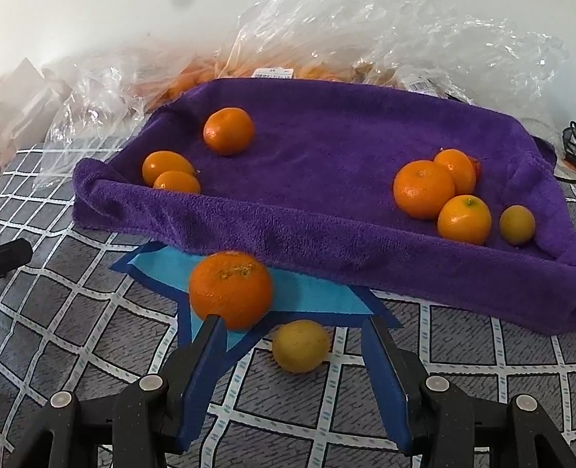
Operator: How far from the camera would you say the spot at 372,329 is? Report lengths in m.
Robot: Roughly 0.102 m
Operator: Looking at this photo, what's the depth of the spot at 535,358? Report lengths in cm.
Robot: Roughly 11.9 cm
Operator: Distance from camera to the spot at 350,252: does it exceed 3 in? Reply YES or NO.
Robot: YES
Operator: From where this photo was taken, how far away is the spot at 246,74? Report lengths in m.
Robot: Roughly 0.354 m
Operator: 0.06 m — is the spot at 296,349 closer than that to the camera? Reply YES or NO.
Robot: NO
